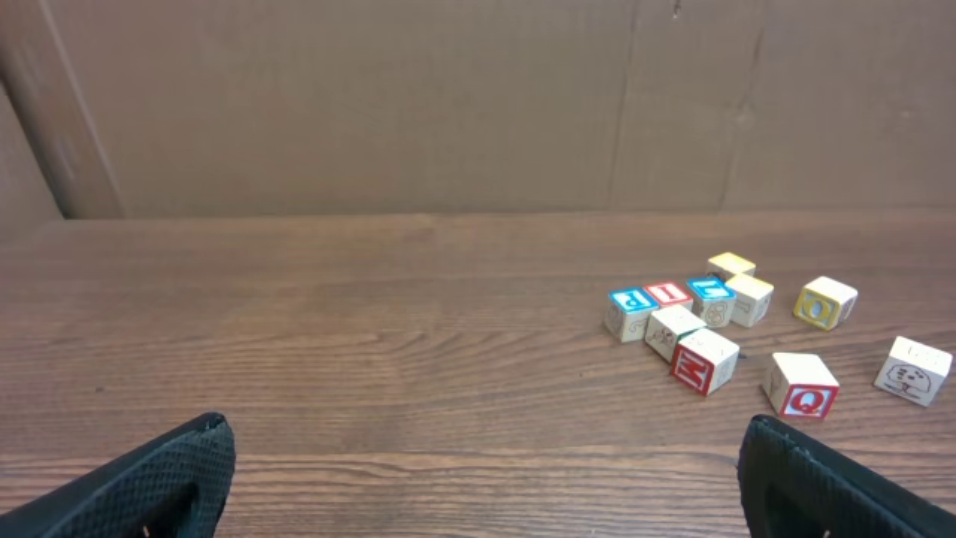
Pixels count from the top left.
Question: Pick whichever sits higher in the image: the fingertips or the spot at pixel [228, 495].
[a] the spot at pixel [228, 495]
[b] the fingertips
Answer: b

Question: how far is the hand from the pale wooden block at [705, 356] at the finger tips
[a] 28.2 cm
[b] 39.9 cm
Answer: a

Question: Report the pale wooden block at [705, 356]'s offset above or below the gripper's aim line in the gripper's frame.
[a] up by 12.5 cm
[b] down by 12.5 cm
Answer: b

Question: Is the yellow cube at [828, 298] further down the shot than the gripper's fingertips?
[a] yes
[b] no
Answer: b

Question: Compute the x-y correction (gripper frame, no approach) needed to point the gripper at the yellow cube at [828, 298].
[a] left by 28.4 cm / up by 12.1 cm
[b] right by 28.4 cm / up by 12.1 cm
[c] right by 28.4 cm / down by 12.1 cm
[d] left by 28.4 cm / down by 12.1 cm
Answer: c

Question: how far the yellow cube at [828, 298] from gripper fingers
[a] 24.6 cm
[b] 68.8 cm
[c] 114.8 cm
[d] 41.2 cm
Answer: d

